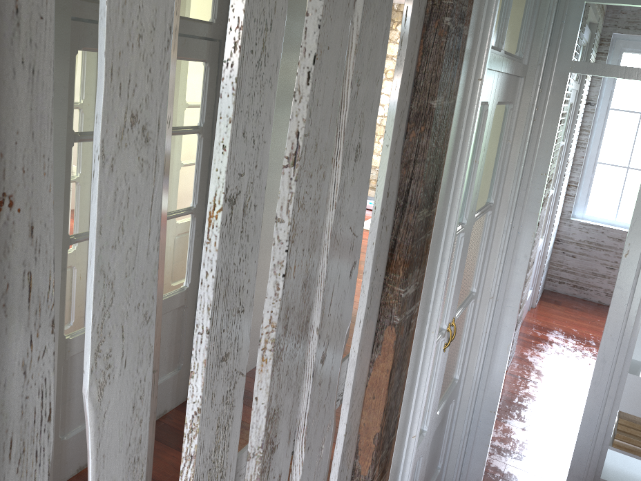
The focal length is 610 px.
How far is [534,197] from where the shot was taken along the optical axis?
2.84 metres

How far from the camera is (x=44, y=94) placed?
0.49 meters

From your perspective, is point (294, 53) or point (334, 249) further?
point (294, 53)

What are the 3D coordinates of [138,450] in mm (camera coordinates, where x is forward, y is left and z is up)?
(735, 214, -246)

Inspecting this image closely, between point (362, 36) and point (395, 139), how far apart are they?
320 mm

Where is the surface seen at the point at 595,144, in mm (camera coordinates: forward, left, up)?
(6202, -2791, 981)

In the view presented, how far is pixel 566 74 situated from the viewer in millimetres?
2670

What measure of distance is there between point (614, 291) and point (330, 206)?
7.03 feet

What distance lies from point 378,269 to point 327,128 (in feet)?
1.64

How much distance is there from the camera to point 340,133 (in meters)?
1.05

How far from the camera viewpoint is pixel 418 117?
4.51 ft

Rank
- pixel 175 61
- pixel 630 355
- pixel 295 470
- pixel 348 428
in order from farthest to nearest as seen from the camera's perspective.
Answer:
pixel 630 355, pixel 348 428, pixel 295 470, pixel 175 61

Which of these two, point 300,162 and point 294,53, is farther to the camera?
point 294,53

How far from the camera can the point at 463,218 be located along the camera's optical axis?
2.22 m

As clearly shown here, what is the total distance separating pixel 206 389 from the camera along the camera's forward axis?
84 centimetres

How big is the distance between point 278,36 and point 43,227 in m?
0.41

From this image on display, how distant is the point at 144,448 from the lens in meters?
0.74

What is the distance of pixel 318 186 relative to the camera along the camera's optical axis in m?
1.01

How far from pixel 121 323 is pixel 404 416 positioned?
4.28 ft

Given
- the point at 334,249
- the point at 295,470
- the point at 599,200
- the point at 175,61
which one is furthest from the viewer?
the point at 599,200

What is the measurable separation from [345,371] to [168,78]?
3.11ft

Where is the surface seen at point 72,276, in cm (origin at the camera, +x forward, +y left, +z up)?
(379, 153, -22)
